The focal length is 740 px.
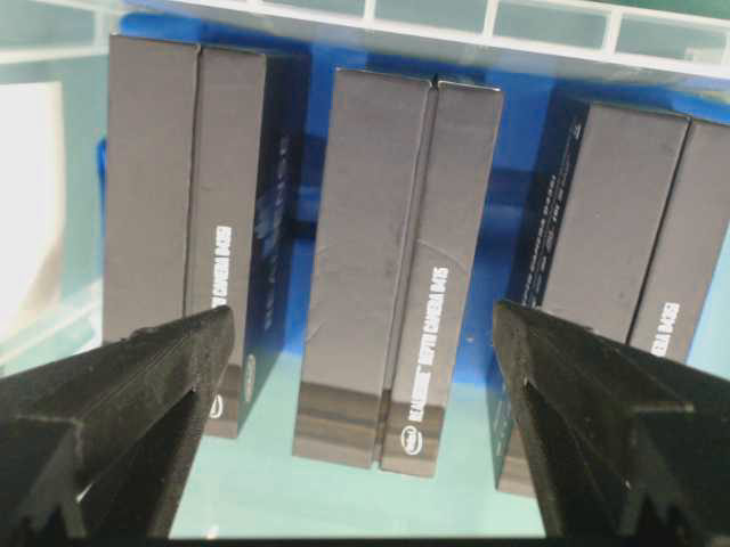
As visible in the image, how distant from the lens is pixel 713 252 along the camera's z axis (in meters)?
0.25

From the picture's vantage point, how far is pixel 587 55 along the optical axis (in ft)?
0.64

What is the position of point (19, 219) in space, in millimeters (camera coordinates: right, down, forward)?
(-135, -27, 294)

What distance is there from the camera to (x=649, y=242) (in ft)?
0.81

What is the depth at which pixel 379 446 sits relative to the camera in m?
0.29

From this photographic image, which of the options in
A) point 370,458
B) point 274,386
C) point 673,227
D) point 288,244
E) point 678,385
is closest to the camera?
point 678,385

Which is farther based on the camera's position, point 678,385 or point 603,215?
point 603,215

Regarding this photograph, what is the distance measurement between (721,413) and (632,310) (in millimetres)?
171

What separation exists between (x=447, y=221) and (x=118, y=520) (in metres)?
0.17

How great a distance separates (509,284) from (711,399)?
25.4 cm

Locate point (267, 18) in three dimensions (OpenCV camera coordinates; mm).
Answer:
(-27, -79, 218)

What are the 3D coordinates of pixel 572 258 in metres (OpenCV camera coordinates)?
(0.072, -0.010, 0.252)

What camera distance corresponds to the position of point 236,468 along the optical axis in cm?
41.2

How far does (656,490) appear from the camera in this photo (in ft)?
0.28

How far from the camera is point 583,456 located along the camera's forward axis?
123 mm

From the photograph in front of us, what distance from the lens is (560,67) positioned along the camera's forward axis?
0.24m

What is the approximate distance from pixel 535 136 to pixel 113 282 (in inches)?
7.48

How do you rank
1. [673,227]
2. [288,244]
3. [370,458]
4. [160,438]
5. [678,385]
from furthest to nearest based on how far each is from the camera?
[288,244] > [370,458] > [673,227] > [160,438] > [678,385]

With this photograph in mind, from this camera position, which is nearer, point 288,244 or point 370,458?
point 370,458

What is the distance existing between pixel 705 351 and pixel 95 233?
0.975ft

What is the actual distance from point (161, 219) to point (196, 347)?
14.0 cm

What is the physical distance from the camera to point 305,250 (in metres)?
0.35

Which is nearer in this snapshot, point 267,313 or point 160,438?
point 160,438
